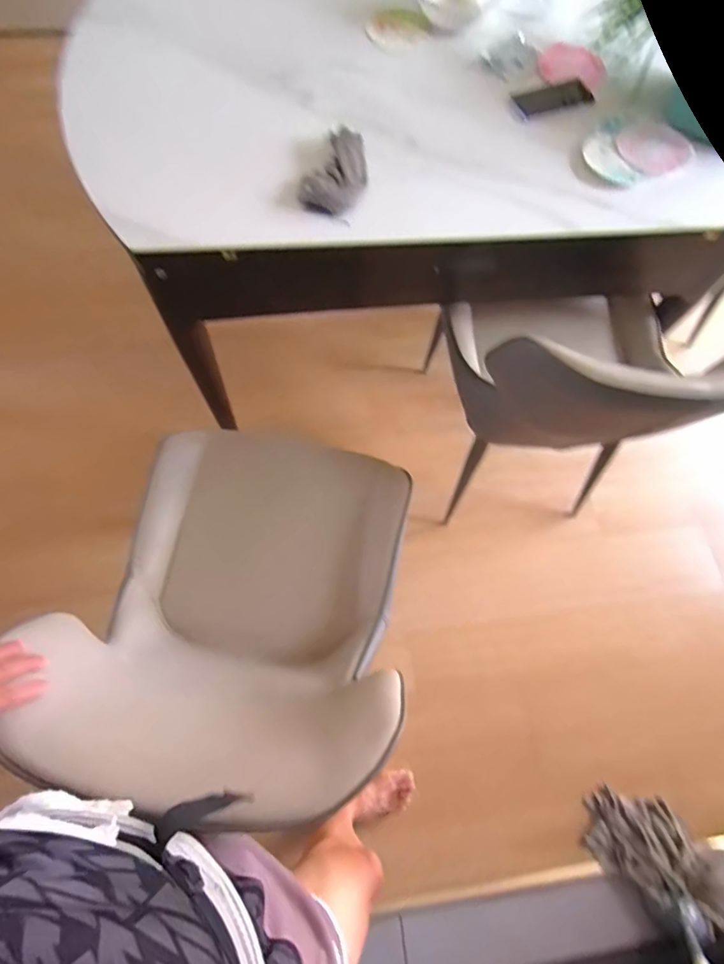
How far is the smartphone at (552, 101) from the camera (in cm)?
92.3
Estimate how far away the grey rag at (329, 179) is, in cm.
81.6
